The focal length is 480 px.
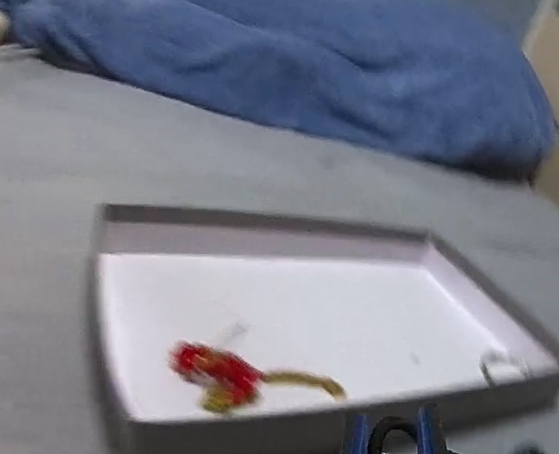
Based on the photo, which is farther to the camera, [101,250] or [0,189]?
[0,189]

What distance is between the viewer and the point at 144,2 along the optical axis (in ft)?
3.035

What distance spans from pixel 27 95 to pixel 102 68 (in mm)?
282

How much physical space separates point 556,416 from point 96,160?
1.499 ft

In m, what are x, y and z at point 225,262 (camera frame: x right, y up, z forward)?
(-0.038, -0.024, 0.333)

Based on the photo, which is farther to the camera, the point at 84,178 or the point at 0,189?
the point at 84,178

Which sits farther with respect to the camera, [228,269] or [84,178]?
[84,178]

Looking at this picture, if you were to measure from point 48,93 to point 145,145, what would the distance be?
272 mm

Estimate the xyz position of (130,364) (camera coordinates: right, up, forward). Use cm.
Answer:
(-7.4, -6.2, 21.7)

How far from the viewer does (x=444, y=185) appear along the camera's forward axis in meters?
0.802

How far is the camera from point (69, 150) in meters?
0.467

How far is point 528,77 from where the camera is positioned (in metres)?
1.060

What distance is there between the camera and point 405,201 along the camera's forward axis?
63.0cm

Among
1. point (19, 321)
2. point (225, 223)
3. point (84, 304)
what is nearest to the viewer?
point (19, 321)

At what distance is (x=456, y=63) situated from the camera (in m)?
1.048

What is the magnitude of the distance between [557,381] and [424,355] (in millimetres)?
92

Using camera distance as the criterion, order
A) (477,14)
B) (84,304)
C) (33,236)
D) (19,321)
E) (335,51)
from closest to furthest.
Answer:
1. (19,321)
2. (84,304)
3. (33,236)
4. (335,51)
5. (477,14)

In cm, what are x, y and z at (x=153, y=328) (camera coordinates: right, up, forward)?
(-6.9, -5.1, 24.7)

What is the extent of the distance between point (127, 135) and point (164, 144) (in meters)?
0.048

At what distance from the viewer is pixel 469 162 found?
100.8 centimetres

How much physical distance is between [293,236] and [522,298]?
0.246m

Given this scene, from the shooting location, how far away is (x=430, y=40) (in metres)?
1.101

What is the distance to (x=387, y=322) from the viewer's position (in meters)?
0.314
